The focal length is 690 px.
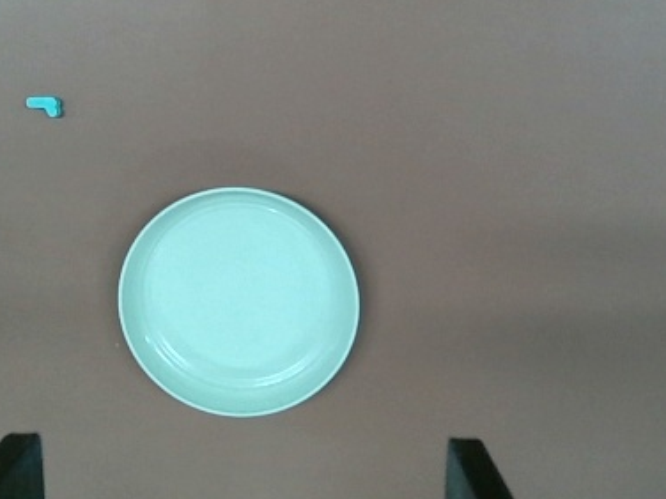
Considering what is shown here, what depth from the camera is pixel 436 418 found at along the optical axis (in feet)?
2.016

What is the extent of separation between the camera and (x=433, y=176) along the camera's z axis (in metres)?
0.559

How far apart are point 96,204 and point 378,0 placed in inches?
11.16

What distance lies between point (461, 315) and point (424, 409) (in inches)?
3.59

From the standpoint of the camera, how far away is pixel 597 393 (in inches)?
23.96

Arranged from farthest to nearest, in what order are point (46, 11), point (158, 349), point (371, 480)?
point (371, 480) → point (158, 349) → point (46, 11)

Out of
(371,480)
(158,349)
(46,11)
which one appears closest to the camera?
(46,11)

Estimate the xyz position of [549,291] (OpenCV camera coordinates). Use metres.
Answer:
(0.180, 0.034, 0.585)

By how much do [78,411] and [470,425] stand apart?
0.348 metres

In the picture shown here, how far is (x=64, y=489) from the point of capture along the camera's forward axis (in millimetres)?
634

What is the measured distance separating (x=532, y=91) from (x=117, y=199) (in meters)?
0.348

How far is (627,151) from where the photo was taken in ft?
1.818

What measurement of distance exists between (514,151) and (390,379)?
0.220 meters

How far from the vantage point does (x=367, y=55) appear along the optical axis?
1.751 ft

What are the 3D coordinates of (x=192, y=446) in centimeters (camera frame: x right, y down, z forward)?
(-12.7, 17.7, 62.2)

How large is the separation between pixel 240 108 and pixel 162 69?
7.0cm

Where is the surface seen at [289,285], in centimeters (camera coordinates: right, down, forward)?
(-3.7, 3.0, 57.9)

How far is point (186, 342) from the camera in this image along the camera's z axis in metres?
0.590

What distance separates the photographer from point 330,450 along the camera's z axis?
623 mm

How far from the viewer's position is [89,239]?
22.53 inches

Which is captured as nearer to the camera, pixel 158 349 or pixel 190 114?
pixel 190 114

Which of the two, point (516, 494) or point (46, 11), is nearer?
point (46, 11)

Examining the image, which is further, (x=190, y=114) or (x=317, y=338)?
(x=317, y=338)
